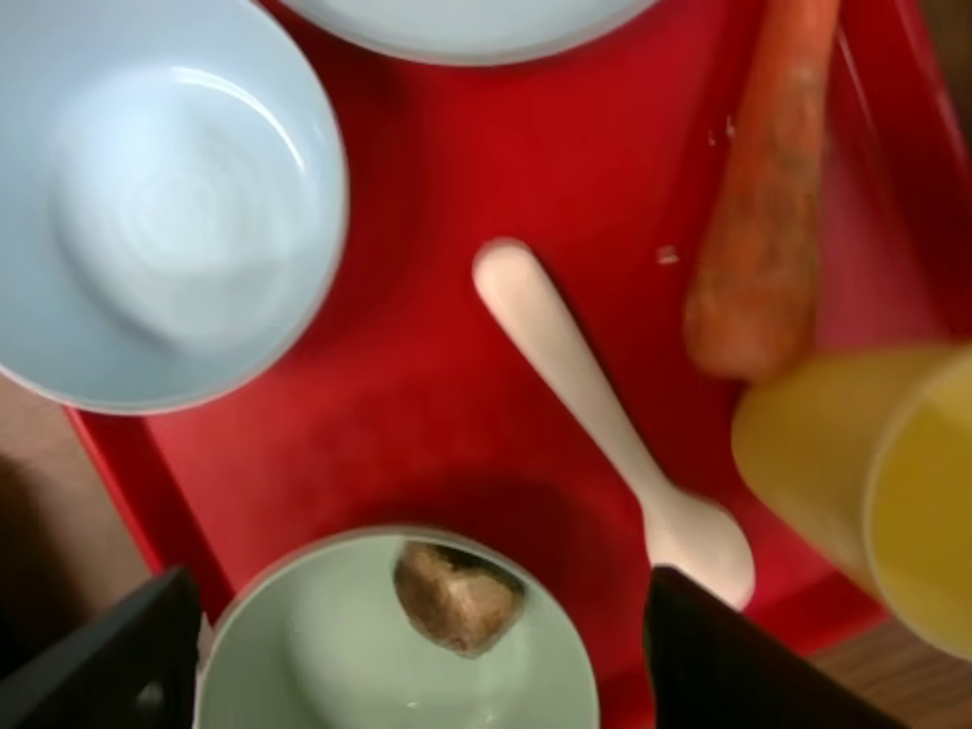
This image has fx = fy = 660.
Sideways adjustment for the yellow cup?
right: 0.15 metres

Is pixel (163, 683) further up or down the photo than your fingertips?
down

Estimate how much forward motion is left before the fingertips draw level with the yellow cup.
0.07 metres

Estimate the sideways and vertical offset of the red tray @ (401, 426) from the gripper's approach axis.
left: 0.01 metres, then down: 0.05 metres

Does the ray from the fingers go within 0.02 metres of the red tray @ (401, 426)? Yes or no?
no

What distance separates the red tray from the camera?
0.23 metres

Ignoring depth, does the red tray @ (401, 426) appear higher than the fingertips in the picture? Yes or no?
yes

